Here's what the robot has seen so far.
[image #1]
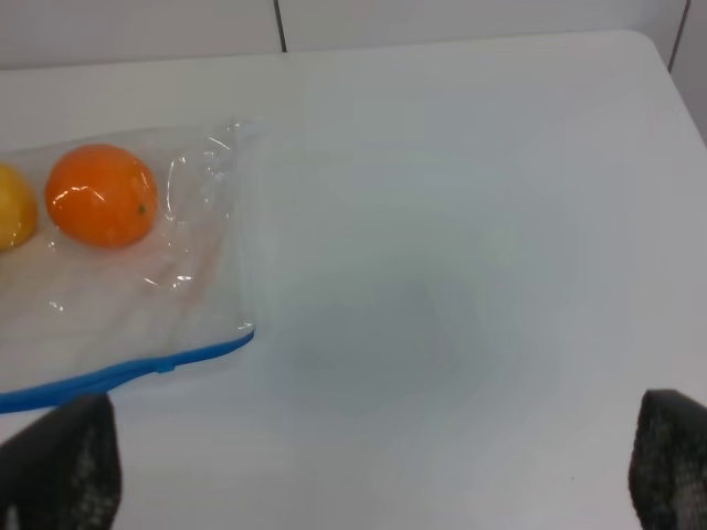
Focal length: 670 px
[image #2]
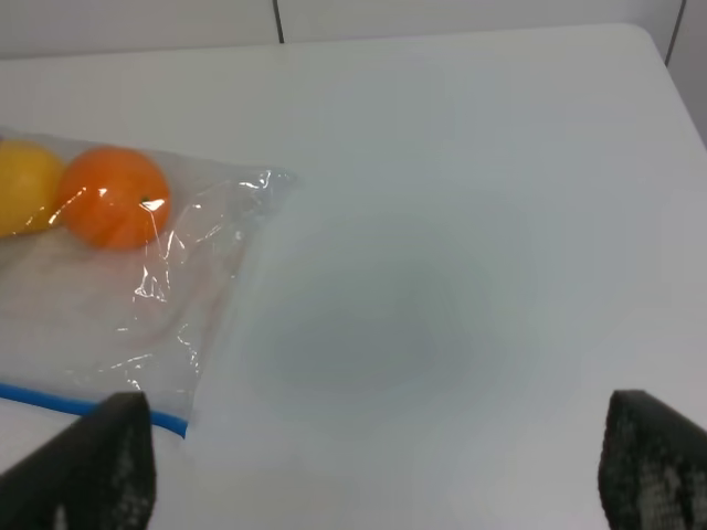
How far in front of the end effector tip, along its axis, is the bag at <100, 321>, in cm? Approx. 30.8 cm
